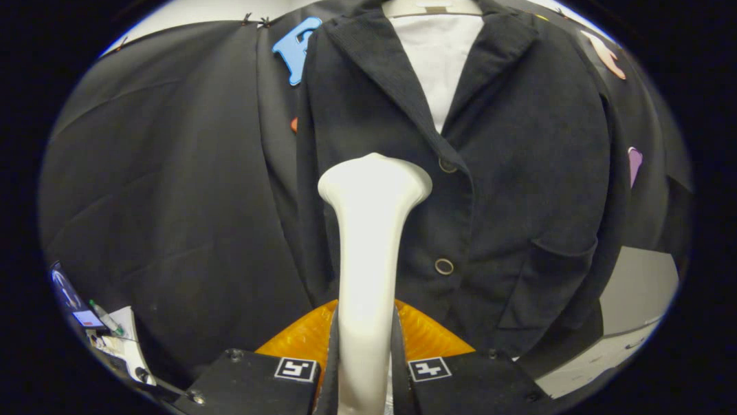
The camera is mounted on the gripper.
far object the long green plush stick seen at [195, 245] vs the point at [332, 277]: not in view
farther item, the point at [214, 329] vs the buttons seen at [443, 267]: the point at [214, 329]
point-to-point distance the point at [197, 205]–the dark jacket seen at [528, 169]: 79.4 centimeters
